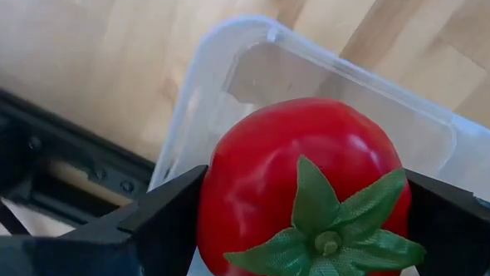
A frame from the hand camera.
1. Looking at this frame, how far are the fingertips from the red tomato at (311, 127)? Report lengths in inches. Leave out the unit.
1.5
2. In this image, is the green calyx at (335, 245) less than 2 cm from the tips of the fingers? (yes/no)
no
